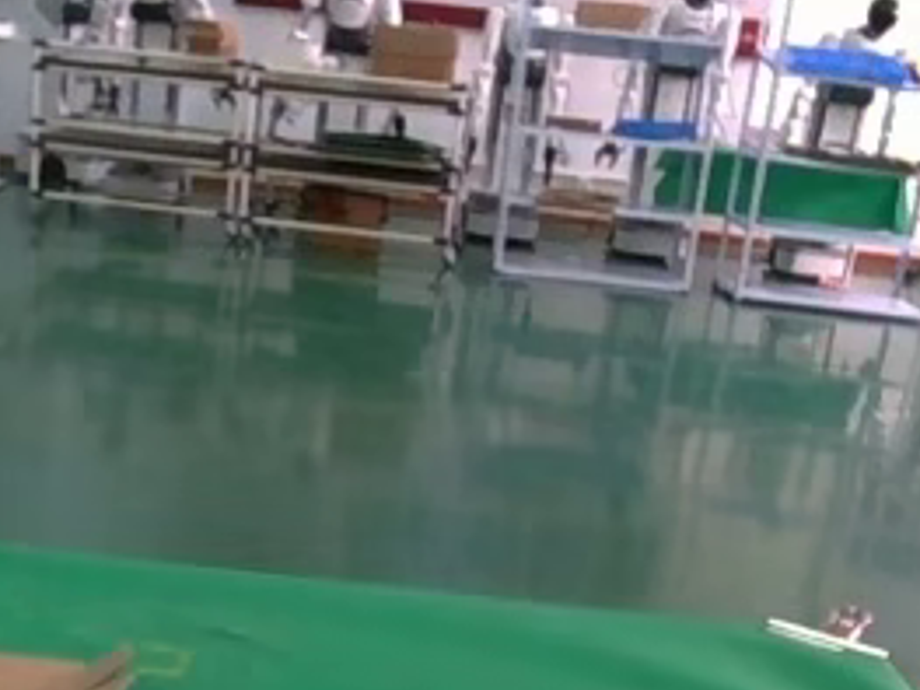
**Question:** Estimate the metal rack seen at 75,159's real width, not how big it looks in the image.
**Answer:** 1.075m.

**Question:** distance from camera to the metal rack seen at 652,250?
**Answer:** 6.652m.

